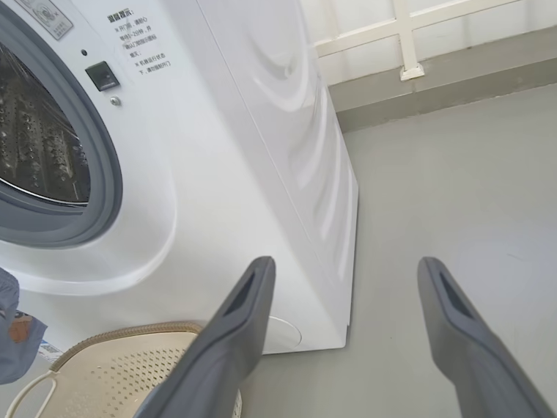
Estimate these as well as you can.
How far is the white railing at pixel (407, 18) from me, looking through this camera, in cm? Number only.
91.5
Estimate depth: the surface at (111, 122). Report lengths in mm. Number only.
355
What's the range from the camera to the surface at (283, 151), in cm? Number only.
41.2
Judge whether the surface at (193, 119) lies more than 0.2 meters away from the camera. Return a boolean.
true
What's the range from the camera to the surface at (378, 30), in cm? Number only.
94.6
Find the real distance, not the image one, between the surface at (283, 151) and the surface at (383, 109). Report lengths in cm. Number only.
66.9
